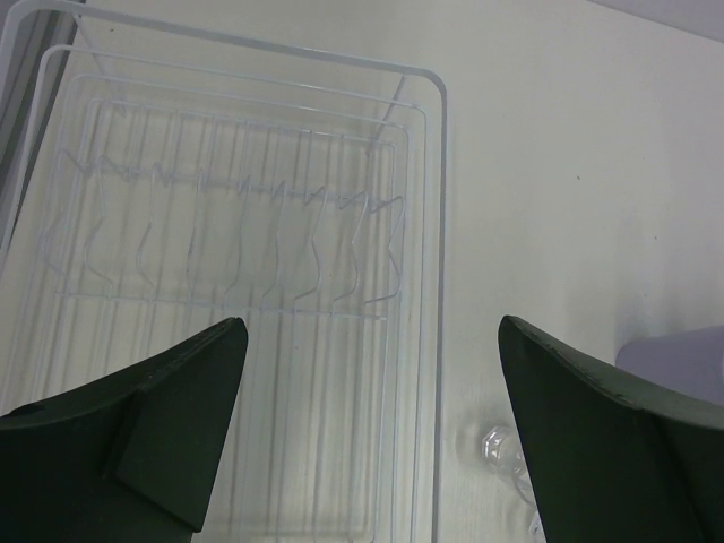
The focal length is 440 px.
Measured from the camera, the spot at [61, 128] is 38.6 centimetres away.
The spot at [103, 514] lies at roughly 7.6 centimetres from the camera.
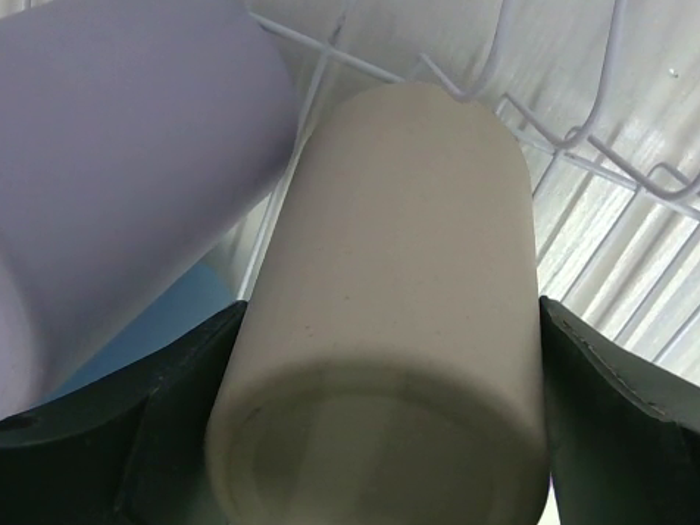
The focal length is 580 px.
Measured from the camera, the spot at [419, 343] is 9.5 centimetres away.
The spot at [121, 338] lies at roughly 19.3 centimetres from the camera.
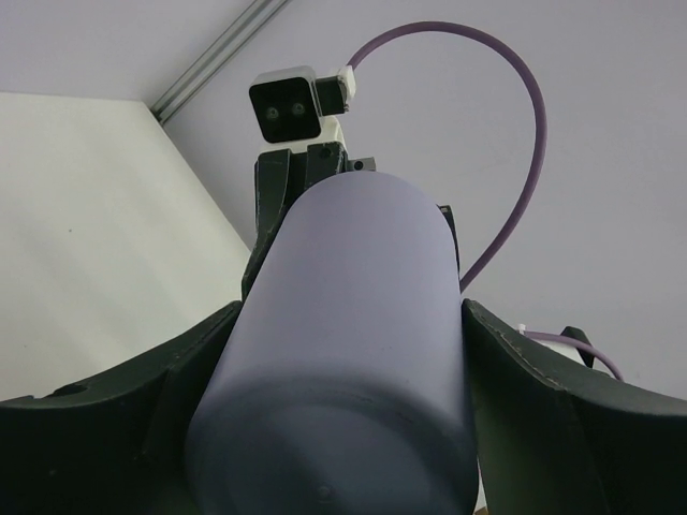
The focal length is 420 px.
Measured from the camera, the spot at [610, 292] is 70.7 centimetres away.
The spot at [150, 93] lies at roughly 75.7 centimetres from the camera.
